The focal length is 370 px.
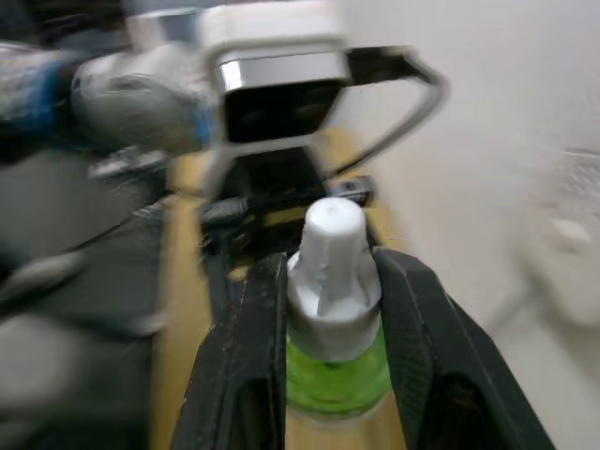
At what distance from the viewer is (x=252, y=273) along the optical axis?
0.085 metres

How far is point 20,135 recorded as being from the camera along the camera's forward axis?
25.4cm

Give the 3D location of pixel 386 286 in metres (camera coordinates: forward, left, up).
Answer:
(0.086, -0.020, -0.015)

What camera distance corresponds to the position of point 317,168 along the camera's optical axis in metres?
0.176

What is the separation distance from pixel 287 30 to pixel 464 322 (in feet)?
0.333

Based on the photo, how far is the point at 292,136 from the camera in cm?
16.2

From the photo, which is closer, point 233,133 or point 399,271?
point 399,271

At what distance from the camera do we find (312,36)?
121mm

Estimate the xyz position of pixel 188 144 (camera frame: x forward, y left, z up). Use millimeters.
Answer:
(258, 80, 56)

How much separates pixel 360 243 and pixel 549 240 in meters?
0.202

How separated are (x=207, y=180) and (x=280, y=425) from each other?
13.2 cm

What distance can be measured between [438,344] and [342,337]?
1.18 inches

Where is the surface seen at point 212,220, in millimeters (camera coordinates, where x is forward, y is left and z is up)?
(168, 41, 1)

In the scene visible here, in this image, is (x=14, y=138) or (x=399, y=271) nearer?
(x=399, y=271)

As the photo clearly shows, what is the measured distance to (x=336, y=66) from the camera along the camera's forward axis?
4.89 inches

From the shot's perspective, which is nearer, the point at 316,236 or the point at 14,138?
the point at 316,236

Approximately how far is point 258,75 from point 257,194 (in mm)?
65

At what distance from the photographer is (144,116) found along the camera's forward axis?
0.236 m

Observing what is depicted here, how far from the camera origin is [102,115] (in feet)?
0.797

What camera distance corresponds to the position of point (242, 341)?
6.5 centimetres

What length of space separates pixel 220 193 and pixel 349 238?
0.107 meters

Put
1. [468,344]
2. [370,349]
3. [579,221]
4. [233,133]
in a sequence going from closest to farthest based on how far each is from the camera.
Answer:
1. [468,344]
2. [370,349]
3. [233,133]
4. [579,221]

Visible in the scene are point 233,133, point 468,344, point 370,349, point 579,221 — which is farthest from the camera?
point 579,221
